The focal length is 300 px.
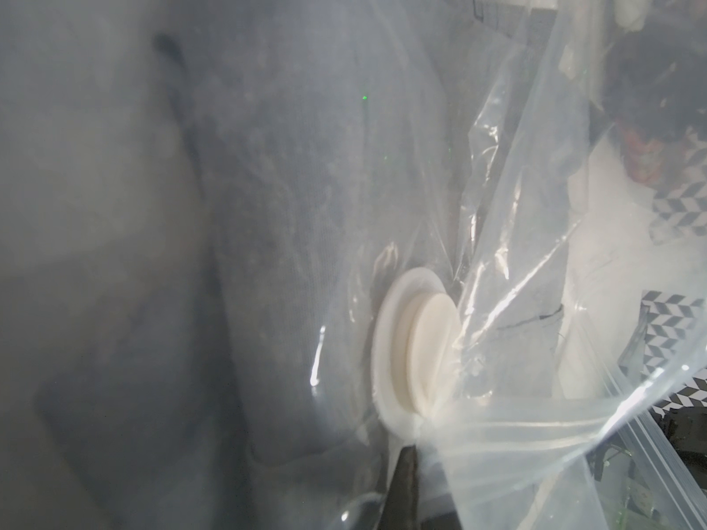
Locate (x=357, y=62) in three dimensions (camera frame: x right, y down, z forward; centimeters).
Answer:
(0.1, -4.3, 6.8)

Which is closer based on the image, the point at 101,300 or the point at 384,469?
the point at 101,300

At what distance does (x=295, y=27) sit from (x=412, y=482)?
98 mm

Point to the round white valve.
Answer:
(416, 353)

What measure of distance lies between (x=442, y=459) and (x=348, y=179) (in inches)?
4.67

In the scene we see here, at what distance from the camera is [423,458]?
81mm

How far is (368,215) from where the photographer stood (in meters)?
0.076

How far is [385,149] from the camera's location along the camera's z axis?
0.253ft

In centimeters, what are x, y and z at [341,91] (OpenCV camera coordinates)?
(-0.2, -3.5, 6.5)

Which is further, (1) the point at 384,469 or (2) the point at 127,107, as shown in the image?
(1) the point at 384,469

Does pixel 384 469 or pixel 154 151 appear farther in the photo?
pixel 384 469

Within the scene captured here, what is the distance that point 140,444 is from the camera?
0.218ft

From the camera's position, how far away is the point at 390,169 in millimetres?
80

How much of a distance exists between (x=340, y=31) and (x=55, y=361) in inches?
3.13

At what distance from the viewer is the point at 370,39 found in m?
0.070

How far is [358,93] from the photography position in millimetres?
68

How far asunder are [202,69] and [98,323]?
47 mm

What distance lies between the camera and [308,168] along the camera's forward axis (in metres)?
0.062
